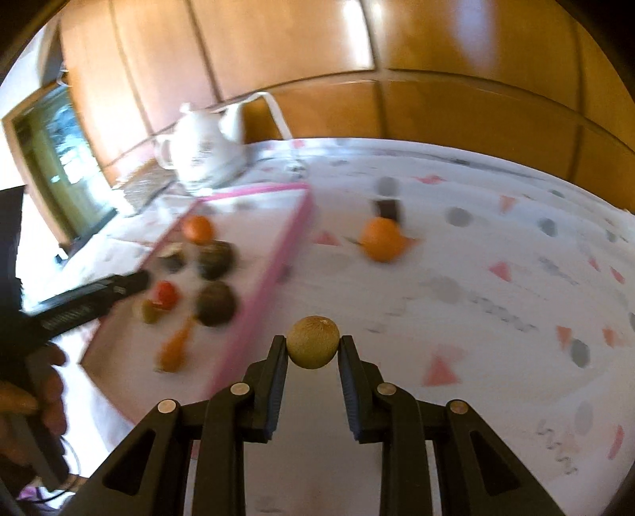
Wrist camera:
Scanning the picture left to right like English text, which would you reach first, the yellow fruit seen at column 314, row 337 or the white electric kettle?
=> The white electric kettle.
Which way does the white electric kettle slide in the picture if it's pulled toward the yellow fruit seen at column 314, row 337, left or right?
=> Right.
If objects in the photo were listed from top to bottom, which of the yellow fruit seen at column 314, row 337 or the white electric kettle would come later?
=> The yellow fruit.
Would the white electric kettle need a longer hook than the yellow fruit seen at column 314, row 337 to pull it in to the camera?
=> Yes.
